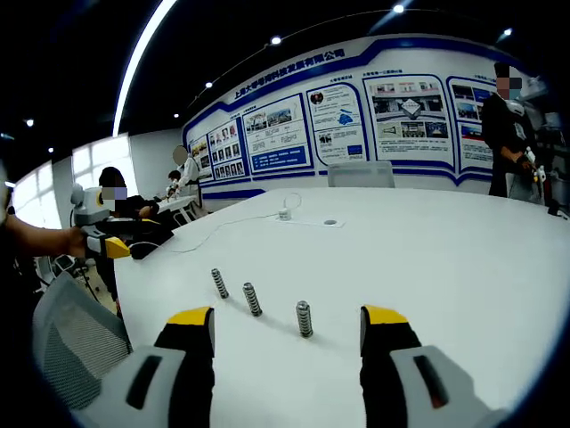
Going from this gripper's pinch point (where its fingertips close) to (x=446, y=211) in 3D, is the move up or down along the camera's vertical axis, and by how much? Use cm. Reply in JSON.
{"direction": "up", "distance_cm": 9.4}

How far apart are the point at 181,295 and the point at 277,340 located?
232 millimetres

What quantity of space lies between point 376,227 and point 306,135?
6.987 feet

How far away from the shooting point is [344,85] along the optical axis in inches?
68.41

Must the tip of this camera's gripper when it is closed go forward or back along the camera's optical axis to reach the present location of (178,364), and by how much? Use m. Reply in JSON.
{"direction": "back", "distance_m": 0.061}

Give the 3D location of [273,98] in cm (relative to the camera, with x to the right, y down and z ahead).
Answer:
(-21.1, -178.5, 232.3)

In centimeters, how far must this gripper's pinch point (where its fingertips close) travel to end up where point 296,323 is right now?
13.7

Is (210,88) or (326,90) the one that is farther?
(210,88)

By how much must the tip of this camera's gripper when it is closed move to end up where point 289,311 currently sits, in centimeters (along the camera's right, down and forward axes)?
(-0.2, 7.4, 13.3)

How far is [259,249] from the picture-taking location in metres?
0.48

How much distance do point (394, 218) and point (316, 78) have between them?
7.405 ft

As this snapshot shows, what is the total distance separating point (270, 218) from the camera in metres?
0.72

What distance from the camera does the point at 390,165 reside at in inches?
40.77

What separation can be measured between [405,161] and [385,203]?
1.48 m

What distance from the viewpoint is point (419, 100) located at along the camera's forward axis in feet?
4.35

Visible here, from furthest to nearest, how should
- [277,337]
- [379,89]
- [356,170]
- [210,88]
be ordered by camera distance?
[210,88]
[379,89]
[356,170]
[277,337]

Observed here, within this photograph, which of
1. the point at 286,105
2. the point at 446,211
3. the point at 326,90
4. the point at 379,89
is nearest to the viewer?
the point at 446,211

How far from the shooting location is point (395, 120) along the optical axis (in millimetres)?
1590

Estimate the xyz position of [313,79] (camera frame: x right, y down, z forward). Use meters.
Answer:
(0.318, -1.815, 1.908)

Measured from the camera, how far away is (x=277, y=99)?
2.30 m

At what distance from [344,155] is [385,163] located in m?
1.16

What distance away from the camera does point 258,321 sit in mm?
246

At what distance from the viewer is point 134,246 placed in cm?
51.7

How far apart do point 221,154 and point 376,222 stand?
352.8 centimetres

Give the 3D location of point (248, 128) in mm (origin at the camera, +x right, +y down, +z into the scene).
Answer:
(-666, -1519, 2792)

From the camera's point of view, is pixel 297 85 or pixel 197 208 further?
pixel 197 208

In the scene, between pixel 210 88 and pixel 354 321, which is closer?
pixel 354 321
